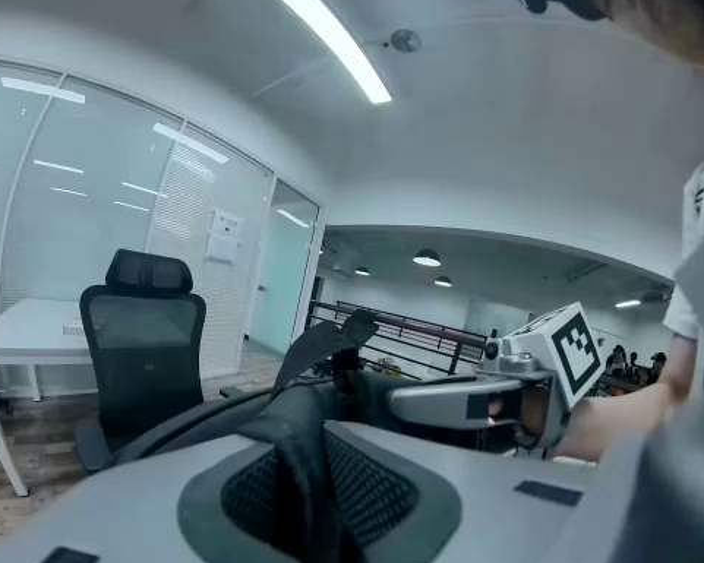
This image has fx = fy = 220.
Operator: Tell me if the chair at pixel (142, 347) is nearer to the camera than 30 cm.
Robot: Nope
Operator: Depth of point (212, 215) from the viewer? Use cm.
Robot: The camera is 174.2 cm from point (212, 215).
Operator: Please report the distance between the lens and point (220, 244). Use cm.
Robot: It's roughly 184.0 cm from the lens.
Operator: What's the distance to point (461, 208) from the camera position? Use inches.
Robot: 94.5 in or so.
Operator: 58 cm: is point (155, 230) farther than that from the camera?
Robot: Yep
